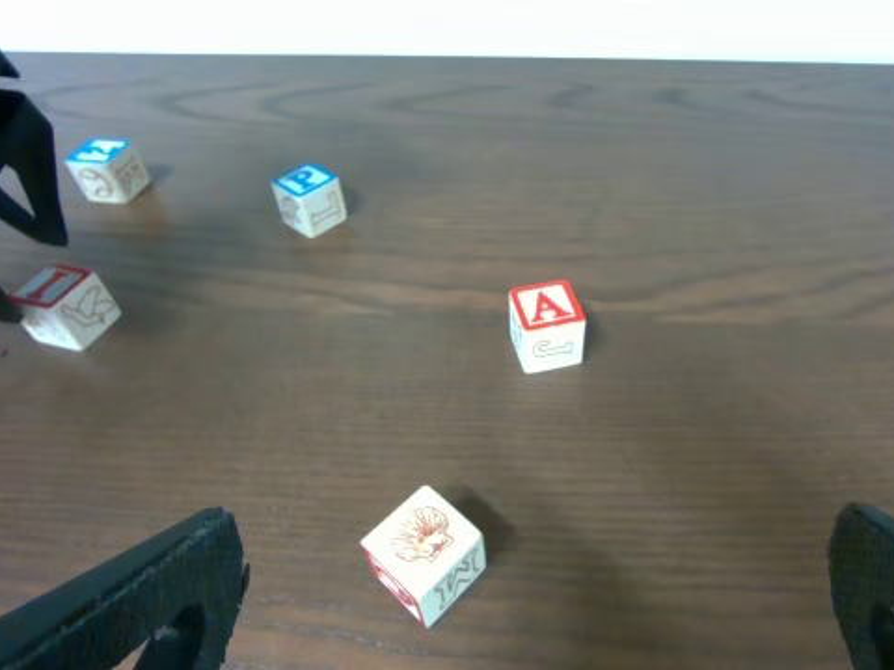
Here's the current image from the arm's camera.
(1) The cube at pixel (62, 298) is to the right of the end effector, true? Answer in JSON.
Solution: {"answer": false}
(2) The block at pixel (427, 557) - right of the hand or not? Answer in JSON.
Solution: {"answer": false}
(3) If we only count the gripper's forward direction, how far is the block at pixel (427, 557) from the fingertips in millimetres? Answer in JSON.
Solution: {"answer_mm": 79}
